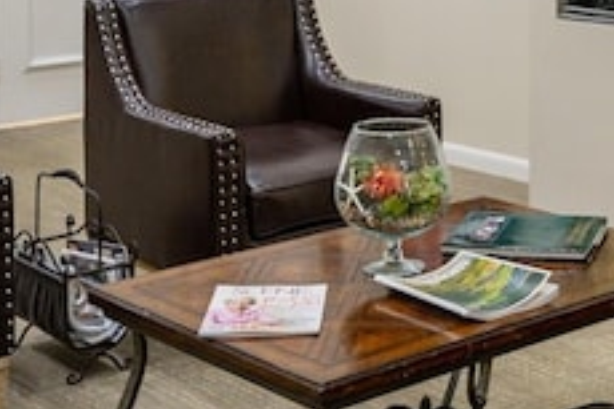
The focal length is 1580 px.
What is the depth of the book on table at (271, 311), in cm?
284.4
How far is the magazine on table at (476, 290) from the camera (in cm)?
293.2
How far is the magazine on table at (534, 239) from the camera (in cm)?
327.7
